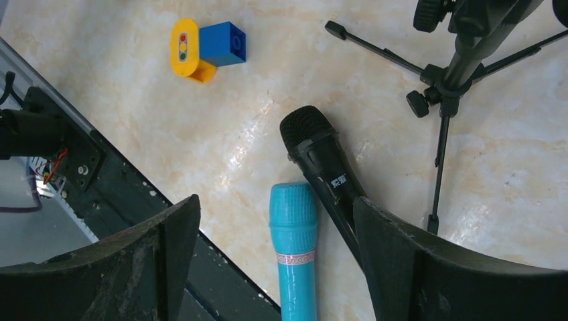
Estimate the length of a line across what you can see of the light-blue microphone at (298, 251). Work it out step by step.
Physical size ≈ 3.4 cm
Endpoints: (276, 251), (314, 251)
Size in the image = 314 − 276 = 38 px
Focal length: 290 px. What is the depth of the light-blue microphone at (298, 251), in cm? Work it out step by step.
Distance from the camera = focal length × physical size ÷ size in the image = 290 × 3.4 ÷ 38 = 25.9 cm
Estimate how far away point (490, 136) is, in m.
0.231
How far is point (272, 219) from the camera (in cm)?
25.9
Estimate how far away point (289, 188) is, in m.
0.255
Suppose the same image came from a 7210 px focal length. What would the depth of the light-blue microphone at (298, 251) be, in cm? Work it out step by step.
Distance from the camera = focal length × physical size ÷ size in the image = 7210 × 3.4 ÷ 38 = 645.1 cm
